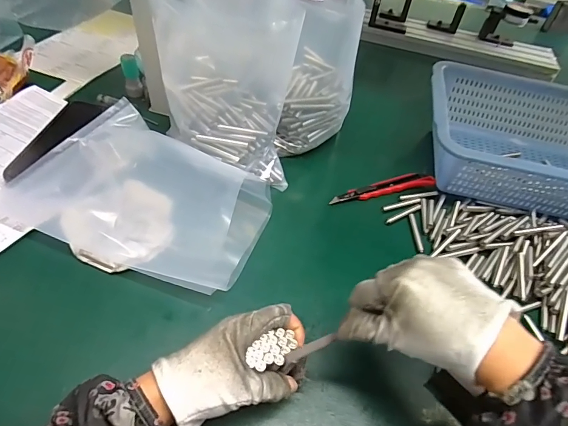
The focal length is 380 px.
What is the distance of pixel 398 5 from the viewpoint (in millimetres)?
853

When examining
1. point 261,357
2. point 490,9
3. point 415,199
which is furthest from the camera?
point 490,9

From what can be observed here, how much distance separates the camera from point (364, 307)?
0.937 ft

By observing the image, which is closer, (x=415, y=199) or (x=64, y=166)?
(x=64, y=166)

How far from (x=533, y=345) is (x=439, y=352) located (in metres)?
0.056

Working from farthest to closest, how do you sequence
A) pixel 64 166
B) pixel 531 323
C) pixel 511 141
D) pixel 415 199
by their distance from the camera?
pixel 511 141
pixel 415 199
pixel 64 166
pixel 531 323

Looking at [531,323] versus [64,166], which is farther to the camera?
[64,166]

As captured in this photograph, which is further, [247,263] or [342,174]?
[342,174]

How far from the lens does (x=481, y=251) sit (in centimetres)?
45.4

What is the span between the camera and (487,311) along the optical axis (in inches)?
9.62

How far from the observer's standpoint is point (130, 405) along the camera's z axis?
257 mm

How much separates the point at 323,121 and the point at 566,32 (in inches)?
37.80

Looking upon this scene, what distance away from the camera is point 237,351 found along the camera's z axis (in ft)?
0.929

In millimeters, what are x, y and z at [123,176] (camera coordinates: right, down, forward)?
(-180, -41, 440)

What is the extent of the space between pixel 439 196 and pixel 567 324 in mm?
203

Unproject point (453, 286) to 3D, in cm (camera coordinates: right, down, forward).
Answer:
(11.7, 5.0, 26.0)

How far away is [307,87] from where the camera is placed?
0.506 meters

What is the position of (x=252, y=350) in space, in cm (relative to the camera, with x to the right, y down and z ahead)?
(-2.3, 10.5, 29.4)

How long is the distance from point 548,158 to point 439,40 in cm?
37.3

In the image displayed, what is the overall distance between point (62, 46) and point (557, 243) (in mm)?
845

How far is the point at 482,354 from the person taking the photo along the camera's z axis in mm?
231

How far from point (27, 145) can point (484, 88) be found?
0.652 metres

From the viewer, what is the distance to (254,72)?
1.335ft
